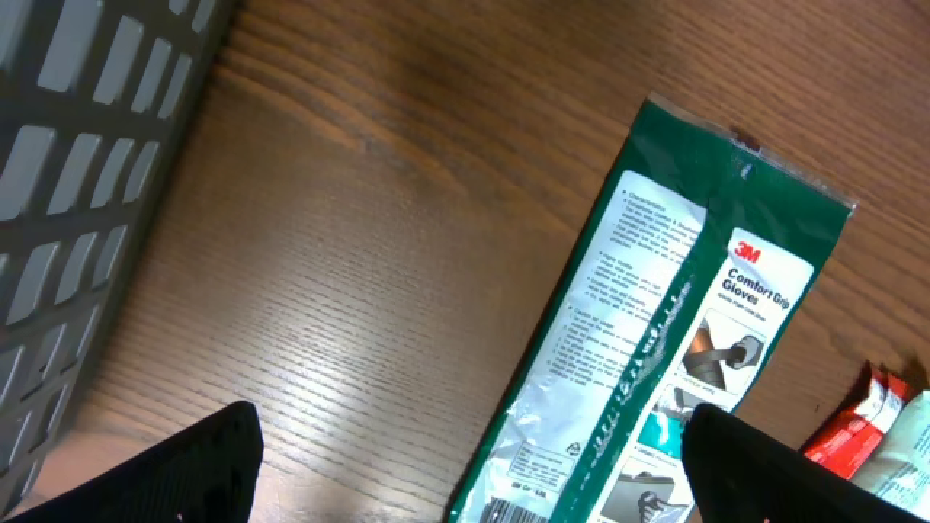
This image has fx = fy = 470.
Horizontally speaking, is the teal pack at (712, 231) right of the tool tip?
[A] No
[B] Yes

[B]

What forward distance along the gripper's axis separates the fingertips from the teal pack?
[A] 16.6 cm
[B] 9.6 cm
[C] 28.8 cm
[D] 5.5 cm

[A]

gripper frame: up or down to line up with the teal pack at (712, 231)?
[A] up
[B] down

[B]

